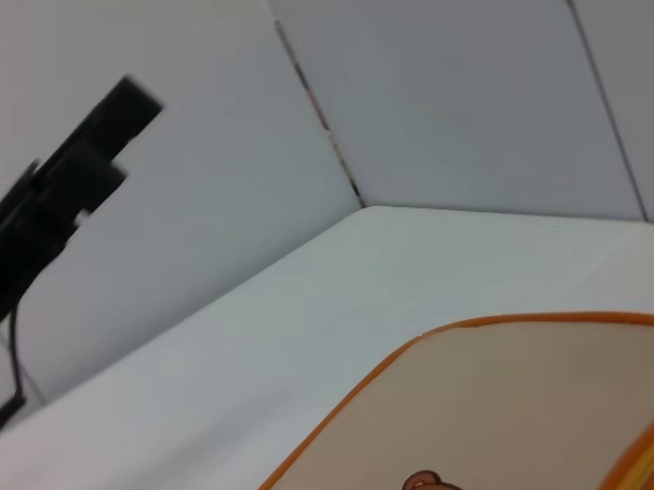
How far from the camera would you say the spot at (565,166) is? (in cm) 58.3 centimeters
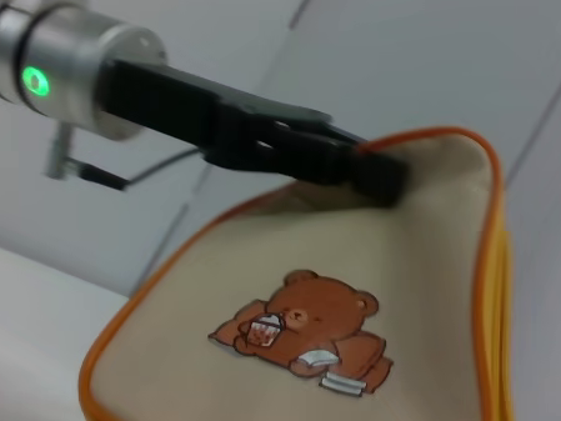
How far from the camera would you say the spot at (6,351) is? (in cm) 51.9 centimeters
